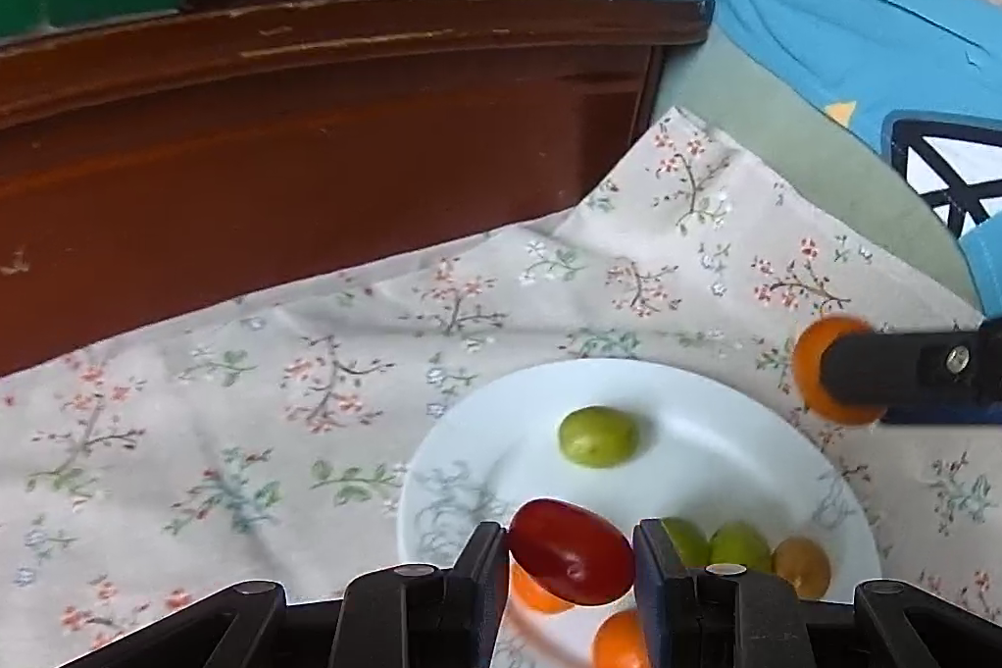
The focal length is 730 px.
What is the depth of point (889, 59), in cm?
34.0
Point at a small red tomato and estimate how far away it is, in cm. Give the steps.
Location: (572, 550)
Edges: (554, 593), (589, 512)
Apparent size = sqrt((589 - 554)^2 + (593 - 512)^2) = 88 px
True size: about 2.0 cm
Depth = focal length * true size / apparent size = 730 * 2.0 / 88 = 16.6 cm
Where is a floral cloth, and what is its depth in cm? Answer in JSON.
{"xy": [60, 506], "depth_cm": 24.9}
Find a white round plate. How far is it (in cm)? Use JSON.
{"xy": [719, 457], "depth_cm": 34.9}
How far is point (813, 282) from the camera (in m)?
0.403
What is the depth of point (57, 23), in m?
0.203
